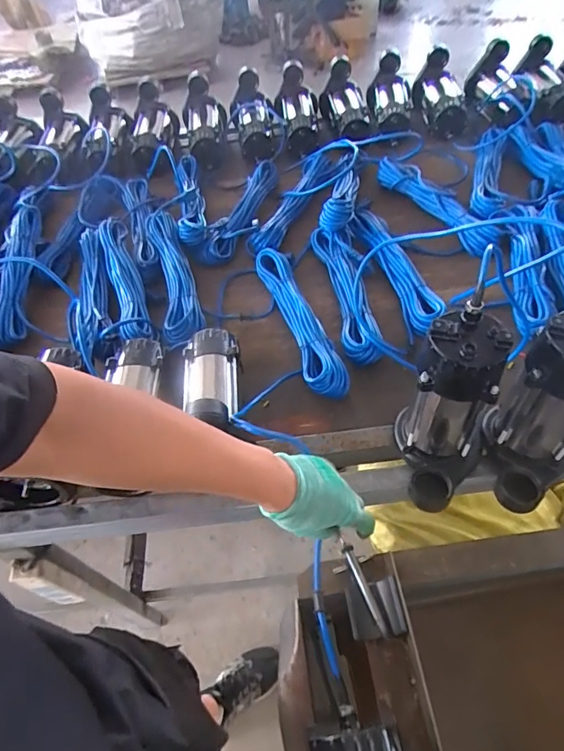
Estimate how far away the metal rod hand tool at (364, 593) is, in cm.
55.0
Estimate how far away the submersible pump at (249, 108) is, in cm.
117.7
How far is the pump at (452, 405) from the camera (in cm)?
56.0
